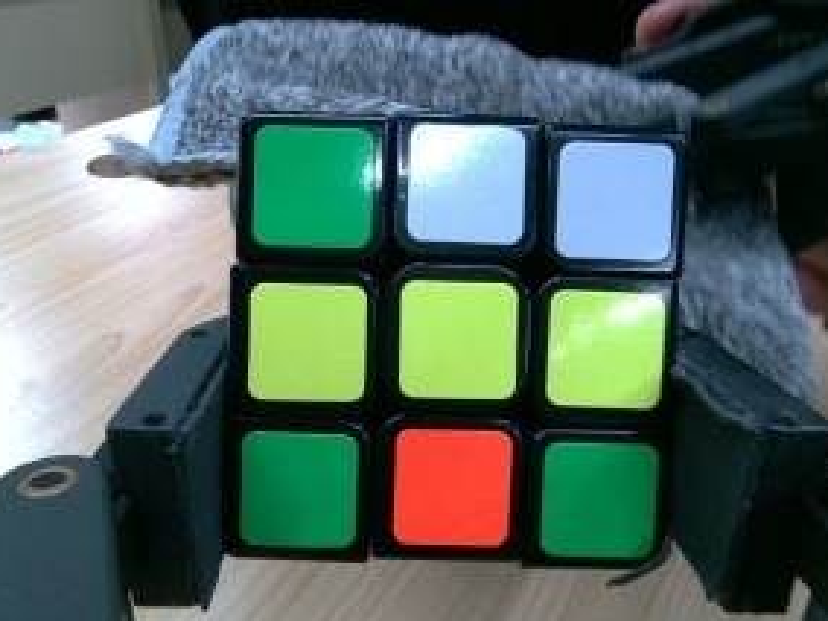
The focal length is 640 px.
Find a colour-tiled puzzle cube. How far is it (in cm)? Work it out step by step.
Location: (459, 269)
Opposite edges: (233, 331), (672, 347)
Size in pixels = sqrt((672 - 233)**2 + (347 - 331)**2) = 439 px
Physical size ~ 5.8 cm
Depth = focal length * physical size / size in pixels = 640 * 5.8 / 439 = 8.5 cm
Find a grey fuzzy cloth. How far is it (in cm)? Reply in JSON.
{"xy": [295, 65], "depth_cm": 14.7}
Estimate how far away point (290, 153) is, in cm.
8.1
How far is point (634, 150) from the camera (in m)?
0.080
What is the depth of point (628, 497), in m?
0.081
